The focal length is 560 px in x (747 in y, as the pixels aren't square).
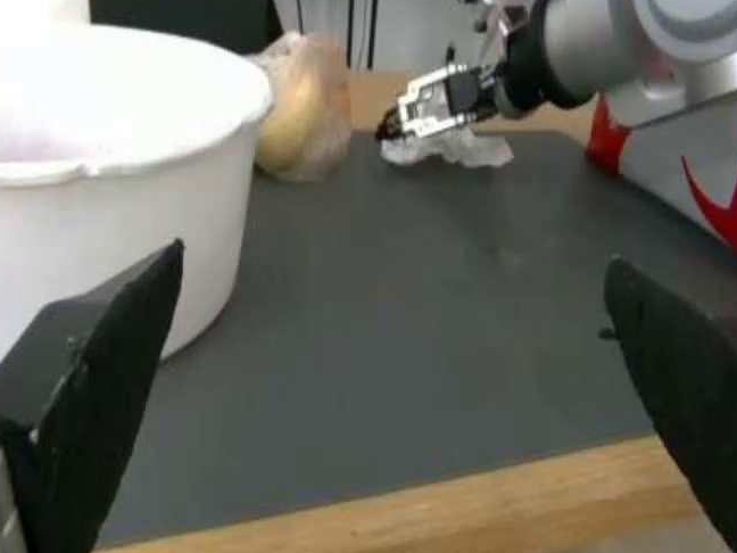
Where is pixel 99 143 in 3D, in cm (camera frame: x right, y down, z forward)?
(-18.7, -6.9, 37.4)

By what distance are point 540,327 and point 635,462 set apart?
92 millimetres

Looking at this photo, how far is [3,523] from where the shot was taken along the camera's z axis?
70 millimetres

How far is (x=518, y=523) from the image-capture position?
9.34 inches

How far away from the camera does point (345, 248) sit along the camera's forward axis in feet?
1.291

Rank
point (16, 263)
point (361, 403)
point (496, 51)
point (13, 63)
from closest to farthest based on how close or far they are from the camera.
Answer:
point (16, 263)
point (361, 403)
point (13, 63)
point (496, 51)

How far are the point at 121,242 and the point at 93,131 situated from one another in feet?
0.627

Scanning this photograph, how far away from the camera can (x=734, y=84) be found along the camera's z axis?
0.976 feet

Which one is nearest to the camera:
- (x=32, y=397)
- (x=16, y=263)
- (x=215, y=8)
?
(x=32, y=397)

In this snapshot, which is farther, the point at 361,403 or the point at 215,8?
the point at 215,8

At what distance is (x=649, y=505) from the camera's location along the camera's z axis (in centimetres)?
26.2

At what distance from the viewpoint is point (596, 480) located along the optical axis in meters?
0.258

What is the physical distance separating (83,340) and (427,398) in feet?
0.710

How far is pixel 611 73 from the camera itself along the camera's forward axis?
1.178 feet

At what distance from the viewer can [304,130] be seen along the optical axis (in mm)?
452

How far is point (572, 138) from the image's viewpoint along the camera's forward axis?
0.665 metres

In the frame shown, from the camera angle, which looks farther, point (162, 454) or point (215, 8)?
point (215, 8)

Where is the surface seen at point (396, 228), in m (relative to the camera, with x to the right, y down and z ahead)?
(0.021, -0.029, 0.426)

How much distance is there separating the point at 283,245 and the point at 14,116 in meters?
0.187

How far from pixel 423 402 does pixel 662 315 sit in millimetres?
185

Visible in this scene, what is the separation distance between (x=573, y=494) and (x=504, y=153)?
1.117ft

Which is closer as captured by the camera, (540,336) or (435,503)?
(435,503)

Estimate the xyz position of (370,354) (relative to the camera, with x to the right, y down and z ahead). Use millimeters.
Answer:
(0, 32, 307)
